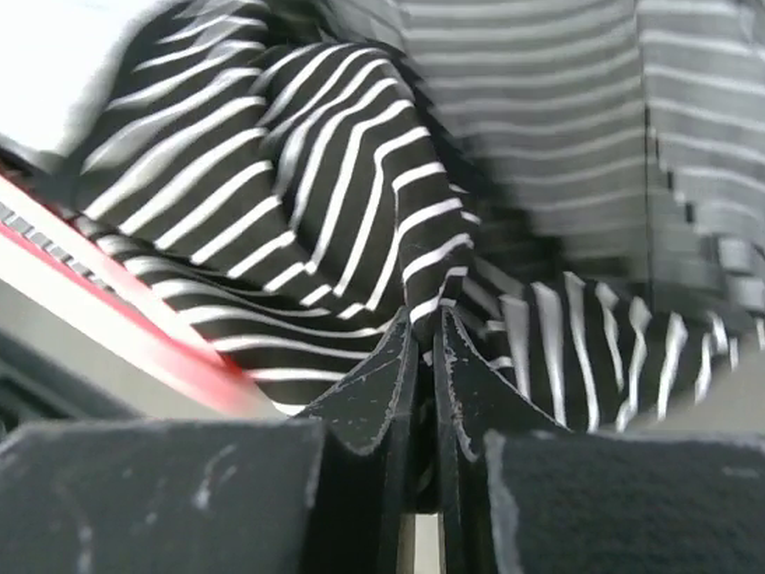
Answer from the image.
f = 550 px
If the gripper were to line up with the striped cloth at pixel column 332, row 182, would it shift left or right?
Answer: Left, judging by the image.
What is the remaining forward travel for the fingers to reach the striped cloth at pixel column 332, row 182? Round it.
Answer: Something like 0.05 m.
